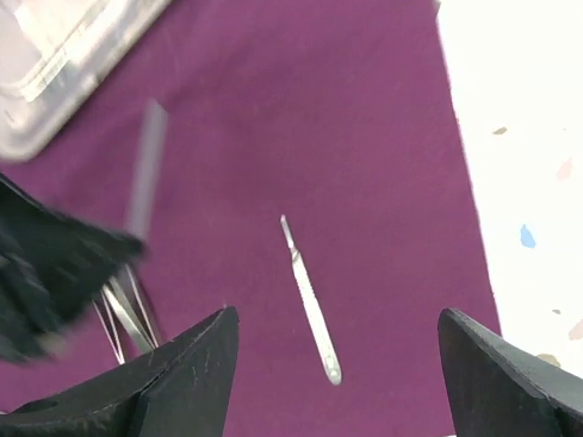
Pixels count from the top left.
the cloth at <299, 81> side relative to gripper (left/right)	Left
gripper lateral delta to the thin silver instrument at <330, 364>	0.7 cm to the left
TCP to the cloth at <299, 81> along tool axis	22.7 cm
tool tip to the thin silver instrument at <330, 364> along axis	9.2 cm
